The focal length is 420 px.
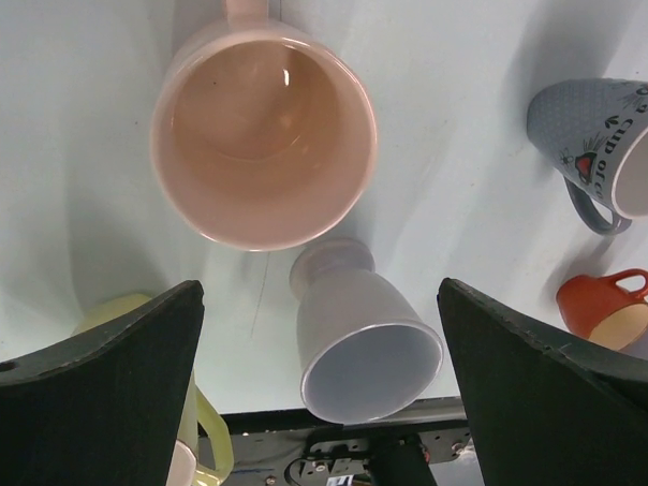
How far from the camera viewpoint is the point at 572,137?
236 millimetres

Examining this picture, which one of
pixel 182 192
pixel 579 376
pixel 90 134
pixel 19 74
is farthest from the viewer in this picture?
pixel 90 134

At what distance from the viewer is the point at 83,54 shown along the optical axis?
20.2 cm

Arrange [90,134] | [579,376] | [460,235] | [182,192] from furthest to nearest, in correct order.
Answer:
[460,235], [90,134], [182,192], [579,376]

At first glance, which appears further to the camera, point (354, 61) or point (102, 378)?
point (354, 61)

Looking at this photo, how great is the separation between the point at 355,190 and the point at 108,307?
18.9cm

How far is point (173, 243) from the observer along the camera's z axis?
0.27m

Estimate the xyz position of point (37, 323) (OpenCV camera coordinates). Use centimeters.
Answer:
(-19.2, 5.4, 27.8)

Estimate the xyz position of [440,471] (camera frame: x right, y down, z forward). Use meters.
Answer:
(0.151, 0.297, 0.542)

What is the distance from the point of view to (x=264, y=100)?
0.23 metres

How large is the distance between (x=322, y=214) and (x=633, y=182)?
189 millimetres

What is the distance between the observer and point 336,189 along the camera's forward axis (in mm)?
189

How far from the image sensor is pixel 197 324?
14.3 cm

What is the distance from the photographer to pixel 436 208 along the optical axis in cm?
30.7

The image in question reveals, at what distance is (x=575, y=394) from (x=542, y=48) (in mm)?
256

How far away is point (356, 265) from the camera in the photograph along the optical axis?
0.30m

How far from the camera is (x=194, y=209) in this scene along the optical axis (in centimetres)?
17.1

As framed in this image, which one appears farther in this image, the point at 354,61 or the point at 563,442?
the point at 354,61

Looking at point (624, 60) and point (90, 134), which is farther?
point (624, 60)

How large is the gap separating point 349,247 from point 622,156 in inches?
6.64

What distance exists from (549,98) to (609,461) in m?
0.25

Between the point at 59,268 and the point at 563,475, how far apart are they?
0.918 feet

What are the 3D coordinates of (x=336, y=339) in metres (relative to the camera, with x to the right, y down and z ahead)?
(0.006, 0.049, 0.216)
